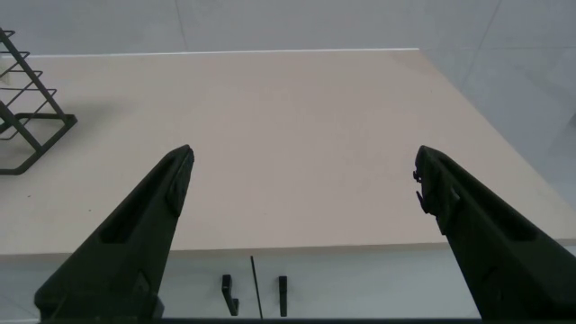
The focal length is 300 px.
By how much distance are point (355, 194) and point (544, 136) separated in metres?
1.098

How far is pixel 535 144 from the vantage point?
3.551 ft

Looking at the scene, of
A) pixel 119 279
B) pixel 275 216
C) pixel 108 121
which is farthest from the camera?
pixel 108 121

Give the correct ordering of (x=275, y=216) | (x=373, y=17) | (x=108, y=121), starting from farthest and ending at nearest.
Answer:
1. (x=373, y=17)
2. (x=108, y=121)
3. (x=275, y=216)

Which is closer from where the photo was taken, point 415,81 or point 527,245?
point 527,245

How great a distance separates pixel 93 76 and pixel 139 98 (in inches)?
5.93

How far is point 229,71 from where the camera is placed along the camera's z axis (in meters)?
0.606

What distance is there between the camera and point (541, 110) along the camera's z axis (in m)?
0.979

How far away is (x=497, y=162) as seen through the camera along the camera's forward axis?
0.424m

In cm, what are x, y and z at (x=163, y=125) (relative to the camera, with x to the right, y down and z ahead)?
(-20.0, -6.0, 48.1)

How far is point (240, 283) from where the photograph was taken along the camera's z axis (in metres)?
0.421

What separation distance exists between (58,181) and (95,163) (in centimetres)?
5.0

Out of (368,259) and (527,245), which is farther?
(368,259)

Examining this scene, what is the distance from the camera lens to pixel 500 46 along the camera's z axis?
2.669ft

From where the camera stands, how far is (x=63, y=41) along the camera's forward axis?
0.748m

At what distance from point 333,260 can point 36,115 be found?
537mm

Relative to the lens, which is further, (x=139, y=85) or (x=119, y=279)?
(x=139, y=85)

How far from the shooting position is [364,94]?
21.31 inches

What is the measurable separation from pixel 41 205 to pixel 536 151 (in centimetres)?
146.7

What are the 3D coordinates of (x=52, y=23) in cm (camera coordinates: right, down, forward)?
(-57.7, -34.3, 72.2)

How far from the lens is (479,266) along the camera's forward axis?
0.081m

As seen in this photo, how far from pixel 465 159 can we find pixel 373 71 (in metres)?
0.270

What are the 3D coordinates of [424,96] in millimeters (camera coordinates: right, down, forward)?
(257, -121, 540)
